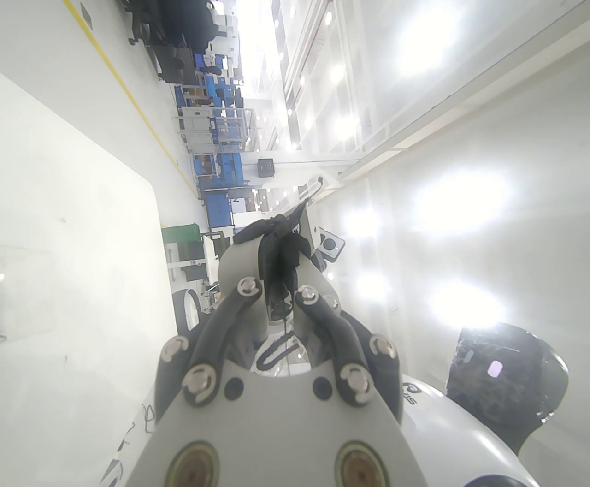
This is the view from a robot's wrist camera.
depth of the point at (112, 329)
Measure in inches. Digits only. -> 16
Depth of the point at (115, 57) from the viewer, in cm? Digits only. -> 211
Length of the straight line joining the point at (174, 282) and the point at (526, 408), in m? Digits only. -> 3.29
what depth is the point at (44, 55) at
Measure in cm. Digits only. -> 124
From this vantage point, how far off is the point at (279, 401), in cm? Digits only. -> 6
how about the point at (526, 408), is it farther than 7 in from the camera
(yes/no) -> Yes.
